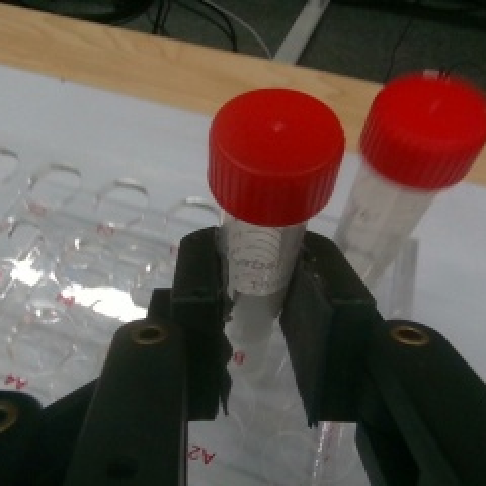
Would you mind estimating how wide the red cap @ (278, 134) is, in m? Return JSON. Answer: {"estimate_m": 0.015}
